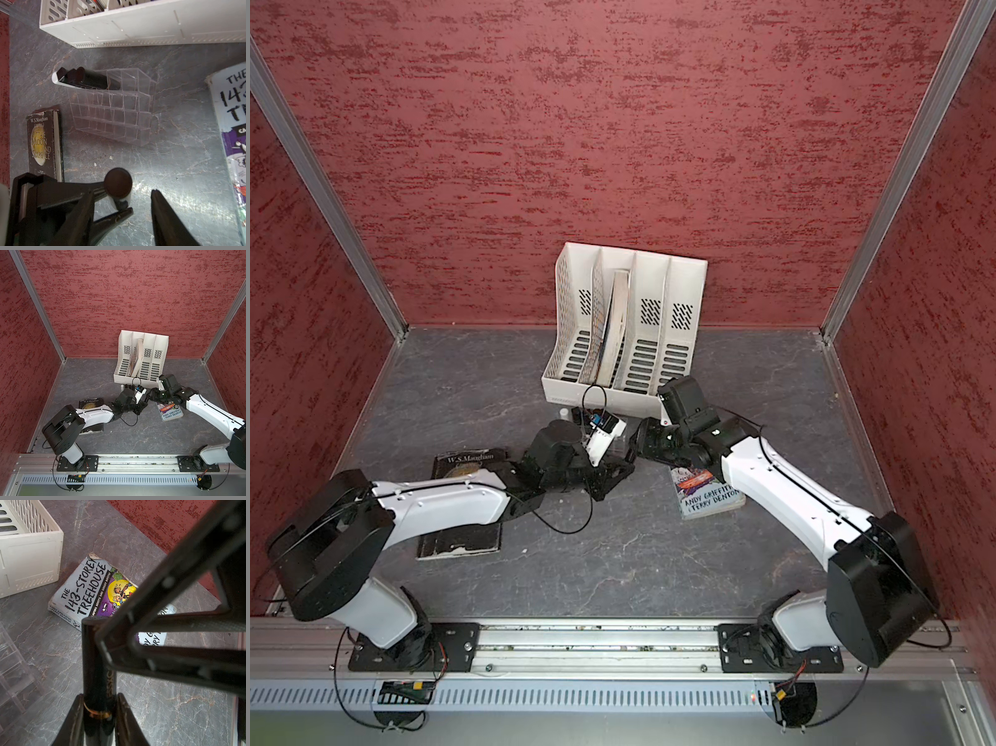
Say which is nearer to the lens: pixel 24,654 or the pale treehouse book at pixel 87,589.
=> pixel 24,654
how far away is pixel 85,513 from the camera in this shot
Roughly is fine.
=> about 39 centimeters
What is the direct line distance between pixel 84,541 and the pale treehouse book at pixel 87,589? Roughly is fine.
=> about 17 centimeters
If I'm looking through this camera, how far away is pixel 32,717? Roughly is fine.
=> about 14 centimeters
